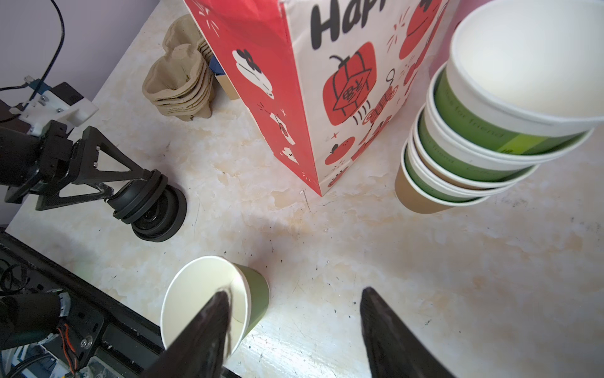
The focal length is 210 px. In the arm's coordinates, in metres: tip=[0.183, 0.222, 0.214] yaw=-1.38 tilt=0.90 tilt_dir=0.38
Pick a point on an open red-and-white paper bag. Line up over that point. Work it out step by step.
Open red-and-white paper bag: pixel (310, 81)
Going straight down, the gripper lands at: (329, 285)
Error right in the image ≈ 0.015 m (measured in the arm's xy plane; from this camera angle, the point appears left of the landing spot)
Error up in the image ≈ 0.101 m
Image right, in the arm's axes = (cos(yaw), sin(yaw)) = (cos(-1.38), sin(-1.38)) = (0.190, -0.982)
Image up, in the arm's axes = (-sin(yaw), cos(yaw)) = (0.982, 0.190)
Move = error right · image right + error up · image up = 0.015 · (0.190, -0.982) + 0.101 · (0.982, 0.190) = (0.102, 0.004) m
Goal = tip + move = (0.183, 0.222) + (0.102, 0.004) = (0.285, 0.226) m
Distance to move = √(0.102² + 0.004²) = 0.102 m
Lined up already (within 0.02 m)? 0.102 ≥ 0.02, so no
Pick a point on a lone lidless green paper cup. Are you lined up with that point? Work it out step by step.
Lone lidless green paper cup: pixel (191, 291)
Going straight down, the gripper lands at: (329, 285)
Error right in the image ≈ -0.131 m
Error up in the image ≈ -0.002 m
Image right, in the arm's axes = (cos(yaw), sin(yaw)) = (cos(-1.38), sin(-1.38)) = (0.190, -0.982)
Image up, in the arm's axes = (-sin(yaw), cos(yaw)) = (0.982, 0.190)
Move = error right · image right + error up · image up = -0.131 · (0.190, -0.982) + (-0.002) · (0.982, 0.190) = (-0.027, 0.128) m
Goal = tip + move = (0.183, 0.222) + (-0.027, 0.128) = (0.156, 0.350) m
Distance to move = √((-0.027)² + 0.128²) = 0.131 m
Lined up (within 0.02 m)? 0.131 ≥ 0.02, so no
